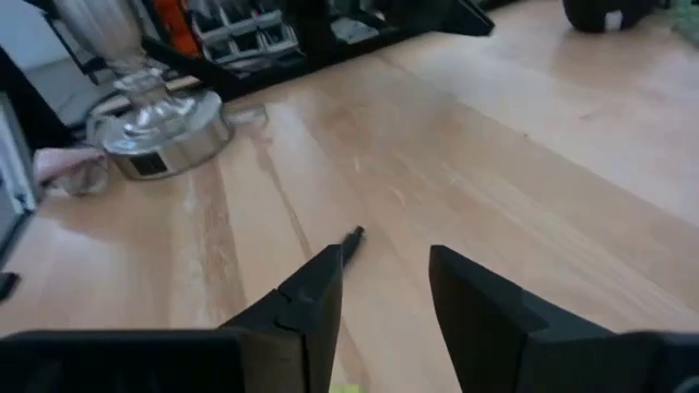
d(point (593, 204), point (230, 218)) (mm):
249
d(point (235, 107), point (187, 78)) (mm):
73
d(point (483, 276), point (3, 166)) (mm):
497
